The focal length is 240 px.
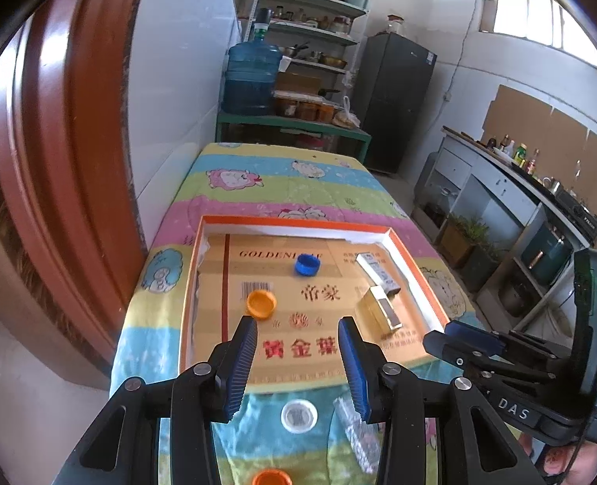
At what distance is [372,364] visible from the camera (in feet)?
0.26

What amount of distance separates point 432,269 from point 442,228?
4.067 feet

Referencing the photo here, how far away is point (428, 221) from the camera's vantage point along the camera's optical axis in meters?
1.57

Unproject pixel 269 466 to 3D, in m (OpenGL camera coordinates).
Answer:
(-0.024, -0.178, -0.131)

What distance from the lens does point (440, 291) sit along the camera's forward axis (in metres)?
0.34

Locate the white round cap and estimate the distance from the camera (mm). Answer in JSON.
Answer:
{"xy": [299, 415], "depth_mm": 169}

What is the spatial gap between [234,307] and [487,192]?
170.8 cm

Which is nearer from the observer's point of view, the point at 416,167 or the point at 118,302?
the point at 118,302

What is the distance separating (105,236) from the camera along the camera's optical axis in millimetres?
184

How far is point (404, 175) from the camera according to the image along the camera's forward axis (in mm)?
2414

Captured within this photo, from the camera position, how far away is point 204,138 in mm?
714

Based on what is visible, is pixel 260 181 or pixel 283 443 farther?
pixel 260 181

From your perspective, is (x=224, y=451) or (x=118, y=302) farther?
(x=118, y=302)

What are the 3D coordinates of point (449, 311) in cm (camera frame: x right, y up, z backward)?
(23.2, -10.1, -31.0)

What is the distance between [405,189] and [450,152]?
35.92 inches

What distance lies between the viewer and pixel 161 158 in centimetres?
32.2

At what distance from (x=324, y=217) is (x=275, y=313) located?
0.731 feet

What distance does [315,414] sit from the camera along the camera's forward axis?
16.9 centimetres

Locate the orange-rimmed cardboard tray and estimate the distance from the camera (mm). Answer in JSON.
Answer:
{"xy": [315, 225], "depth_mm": 360}
